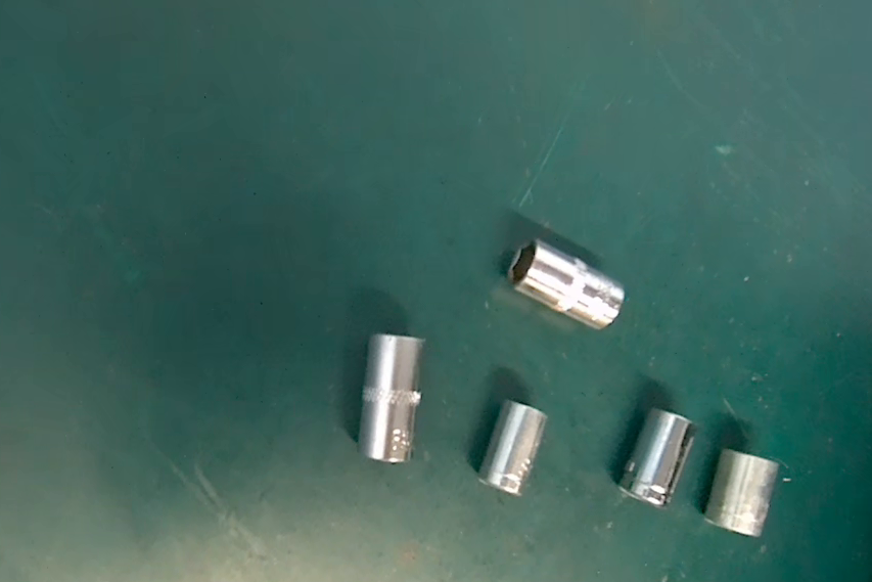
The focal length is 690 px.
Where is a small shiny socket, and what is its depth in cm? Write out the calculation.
Position in the image: (389, 397)
Opposite edges: (386, 461), (395, 335)
Size in the image = sqrt((395 - 386)^2 + (461 - 335)^2) = 126 px
True size: about 2.5 cm
Distance from the camera = focal length * true size / size in the image = 690 * 2.5 / 126 = 13.7 cm
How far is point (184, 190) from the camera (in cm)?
14.0
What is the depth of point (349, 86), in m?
0.147
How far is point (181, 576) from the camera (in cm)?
14.6
